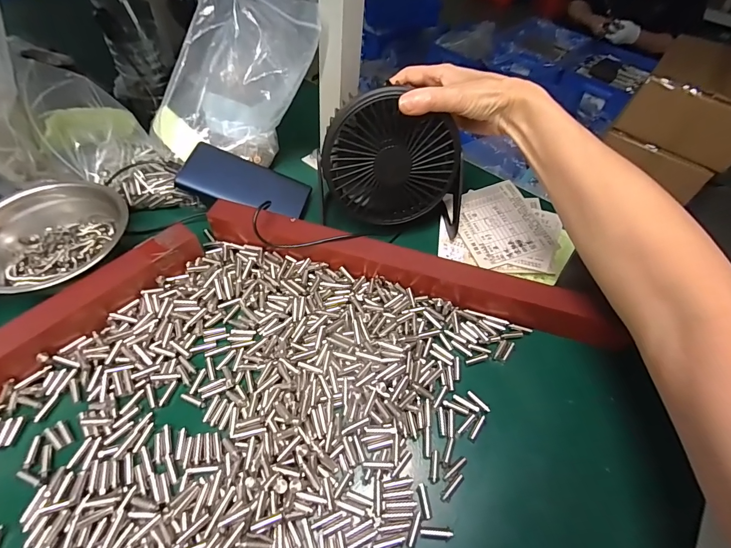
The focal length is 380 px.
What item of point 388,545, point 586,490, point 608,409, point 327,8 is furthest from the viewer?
point 327,8

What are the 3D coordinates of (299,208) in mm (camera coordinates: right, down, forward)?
(-71, -70, 406)

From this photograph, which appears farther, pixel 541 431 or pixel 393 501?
pixel 541 431

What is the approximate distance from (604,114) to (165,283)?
5.628ft

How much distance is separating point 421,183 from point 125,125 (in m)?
0.322

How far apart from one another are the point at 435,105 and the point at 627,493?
32.5cm

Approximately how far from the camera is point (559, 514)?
0.262 m

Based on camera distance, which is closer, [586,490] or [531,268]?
[586,490]

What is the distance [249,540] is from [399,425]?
0.119 meters

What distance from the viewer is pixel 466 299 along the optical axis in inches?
14.01

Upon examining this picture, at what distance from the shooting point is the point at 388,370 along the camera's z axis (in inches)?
11.89

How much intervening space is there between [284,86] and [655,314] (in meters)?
0.387

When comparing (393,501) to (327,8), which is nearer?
(393,501)

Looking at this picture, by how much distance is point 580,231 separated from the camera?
29.4 cm

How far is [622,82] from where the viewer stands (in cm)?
161.6

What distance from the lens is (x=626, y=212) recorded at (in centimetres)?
26.1

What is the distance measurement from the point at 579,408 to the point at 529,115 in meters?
0.243

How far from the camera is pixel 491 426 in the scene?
0.953 ft

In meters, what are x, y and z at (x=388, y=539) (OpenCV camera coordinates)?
(0.015, 0.172, 0.243)

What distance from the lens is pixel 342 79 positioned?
0.368 m

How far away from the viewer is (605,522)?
0.846ft

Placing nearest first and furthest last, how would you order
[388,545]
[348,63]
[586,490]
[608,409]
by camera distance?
1. [388,545]
2. [586,490]
3. [608,409]
4. [348,63]

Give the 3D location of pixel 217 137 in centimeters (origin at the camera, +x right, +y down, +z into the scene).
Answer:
(-16.8, -15.5, 42.7)
